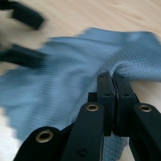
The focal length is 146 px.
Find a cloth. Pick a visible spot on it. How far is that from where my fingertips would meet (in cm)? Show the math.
Where the fingertips would meet: at (109, 88), depth ≈ 11.2 cm
Cloth: at (67, 74), depth ≈ 17.3 cm
Ahead = object depth - fingertip depth = 17.3 - 11.2 = 6.1 cm
Right of the fingertips ≈ -4.6 cm
Down from the fingertips ≈ -1.4 cm
Distance = sqrt(ahead^2 + right^2 + down^2) = sqrt(6.1^2 + (-4.6)^2 + (-1.4)^2) = 7.8 cm
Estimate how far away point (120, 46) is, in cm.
19.0
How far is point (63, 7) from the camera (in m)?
0.232
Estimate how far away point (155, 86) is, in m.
0.176
